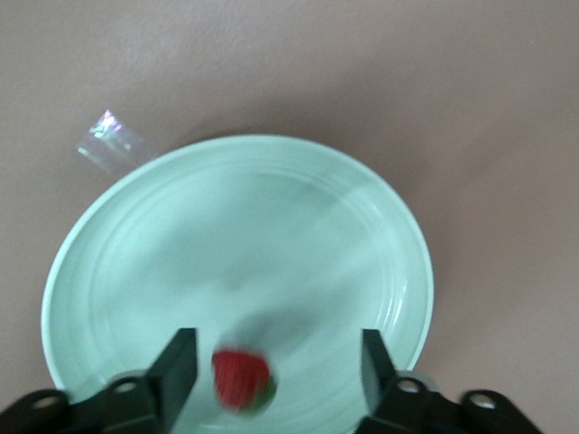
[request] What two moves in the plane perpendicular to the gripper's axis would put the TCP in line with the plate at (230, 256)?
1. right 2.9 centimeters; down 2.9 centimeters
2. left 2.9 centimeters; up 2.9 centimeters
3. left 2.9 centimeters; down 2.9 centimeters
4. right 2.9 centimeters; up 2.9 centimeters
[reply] 2. left 2.9 centimeters; up 2.9 centimeters
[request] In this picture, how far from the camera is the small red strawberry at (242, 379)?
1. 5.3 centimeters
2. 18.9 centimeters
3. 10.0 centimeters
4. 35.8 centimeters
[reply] 2. 18.9 centimeters
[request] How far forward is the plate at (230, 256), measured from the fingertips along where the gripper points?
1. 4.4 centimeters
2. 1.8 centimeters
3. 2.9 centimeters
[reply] 1. 4.4 centimeters
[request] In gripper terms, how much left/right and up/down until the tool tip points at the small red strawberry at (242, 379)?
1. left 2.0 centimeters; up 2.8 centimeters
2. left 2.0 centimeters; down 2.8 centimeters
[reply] 2. left 2.0 centimeters; down 2.8 centimeters
